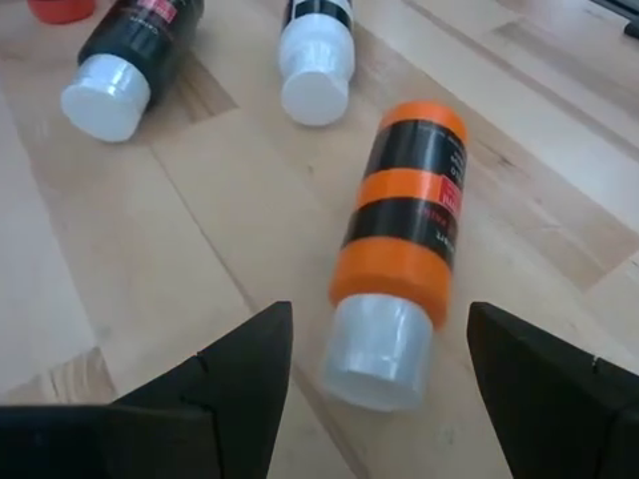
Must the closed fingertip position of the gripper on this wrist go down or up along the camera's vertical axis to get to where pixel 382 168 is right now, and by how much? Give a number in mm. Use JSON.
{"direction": "up", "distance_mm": 42}

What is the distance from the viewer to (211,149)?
0.185 m

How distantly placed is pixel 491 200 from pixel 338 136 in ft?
0.230

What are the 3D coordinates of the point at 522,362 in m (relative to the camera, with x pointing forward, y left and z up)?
(0.078, -0.038, -0.023)

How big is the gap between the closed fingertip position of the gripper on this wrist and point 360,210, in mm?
34

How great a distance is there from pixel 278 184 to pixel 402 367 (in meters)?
0.096

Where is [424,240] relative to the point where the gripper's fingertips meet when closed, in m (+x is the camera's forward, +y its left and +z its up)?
(0.005, -0.010, 0.020)

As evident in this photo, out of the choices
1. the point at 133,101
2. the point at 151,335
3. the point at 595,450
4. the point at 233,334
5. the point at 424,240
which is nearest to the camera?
the point at 595,450

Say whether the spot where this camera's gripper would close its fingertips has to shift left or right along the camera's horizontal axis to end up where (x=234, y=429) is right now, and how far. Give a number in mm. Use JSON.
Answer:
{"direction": "left", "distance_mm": 30}

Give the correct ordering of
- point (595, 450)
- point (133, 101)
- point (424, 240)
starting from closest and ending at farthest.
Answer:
point (595, 450) → point (424, 240) → point (133, 101)

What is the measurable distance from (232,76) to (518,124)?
13.8 cm

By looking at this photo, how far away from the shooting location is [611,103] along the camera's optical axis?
19.8 centimetres

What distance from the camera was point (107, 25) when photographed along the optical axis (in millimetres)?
185

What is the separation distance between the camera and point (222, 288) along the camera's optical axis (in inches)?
5.71

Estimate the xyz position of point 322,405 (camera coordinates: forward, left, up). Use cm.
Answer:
(12.1, -0.1, -4.7)

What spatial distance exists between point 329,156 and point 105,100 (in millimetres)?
88

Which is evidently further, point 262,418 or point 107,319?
point 107,319

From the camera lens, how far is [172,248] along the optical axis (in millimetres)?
156

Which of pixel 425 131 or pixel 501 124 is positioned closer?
pixel 425 131

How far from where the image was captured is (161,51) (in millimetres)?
188

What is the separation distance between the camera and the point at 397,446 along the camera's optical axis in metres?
0.114

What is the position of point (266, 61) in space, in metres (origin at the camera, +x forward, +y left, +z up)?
(0.223, 0.026, 0.091)

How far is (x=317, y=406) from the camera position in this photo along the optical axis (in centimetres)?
12.1

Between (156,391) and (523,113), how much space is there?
0.195 m

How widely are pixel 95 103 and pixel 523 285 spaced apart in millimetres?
172

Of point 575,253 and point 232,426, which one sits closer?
point 232,426

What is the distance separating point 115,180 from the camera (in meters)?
0.176
